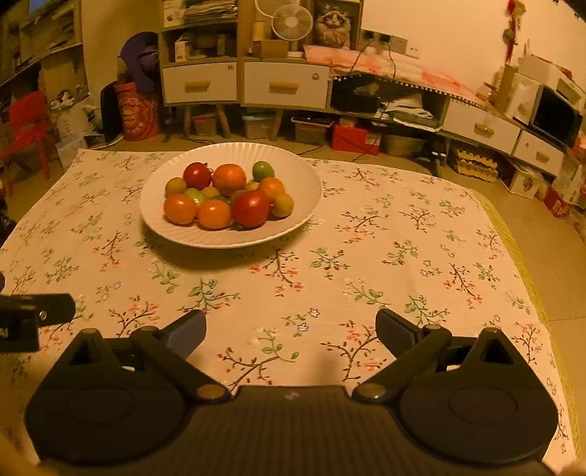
Prompt: In camera-relative terms, what left/right, up/down and forward/back movement carries the green fruit located at (261, 169) to the position of the orange tomato located at (229, 177)? Answer in cm.
Response: 3.8 cm left; 1.1 cm down; 0.8 cm back

Prompt: Does the orange tomato located at (229, 177) measure wider than 2.5 cm? Answer yes or no.
Response: Yes

Prompt: If the small yellow-brown round fruit located at (284, 204) had to go to where the white plate located at (302, 182) is, what would the move be in the camera's left/right, up/down and forward/back directions? Answer in cm.
Response: 2.1 cm right; 3.6 cm up; 5.3 cm forward

